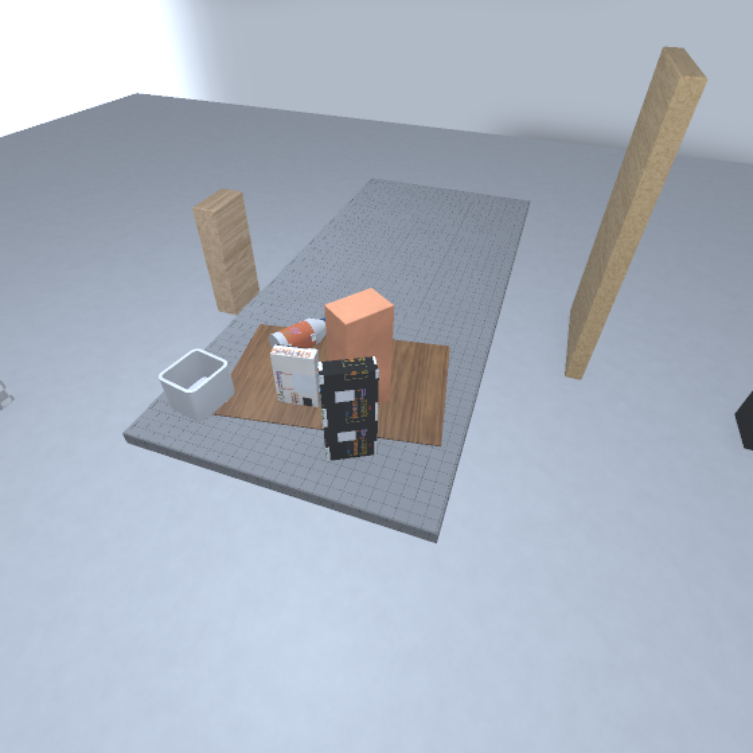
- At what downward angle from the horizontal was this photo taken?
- 43 deg
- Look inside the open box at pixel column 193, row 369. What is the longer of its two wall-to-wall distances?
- 3.1 inches
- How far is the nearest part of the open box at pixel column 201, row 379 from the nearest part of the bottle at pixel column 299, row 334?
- 4.1 inches
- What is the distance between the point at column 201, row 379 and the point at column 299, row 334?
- 7.6 inches
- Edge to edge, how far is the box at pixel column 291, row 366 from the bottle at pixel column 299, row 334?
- 2.8 inches
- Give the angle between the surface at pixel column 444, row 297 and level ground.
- 0 deg
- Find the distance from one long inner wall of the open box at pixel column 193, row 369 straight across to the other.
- 2.7 inches
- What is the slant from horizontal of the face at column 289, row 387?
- 90 deg
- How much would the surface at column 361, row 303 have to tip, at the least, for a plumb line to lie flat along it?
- 90 deg
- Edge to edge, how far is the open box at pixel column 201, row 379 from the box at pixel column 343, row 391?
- 7.9 inches
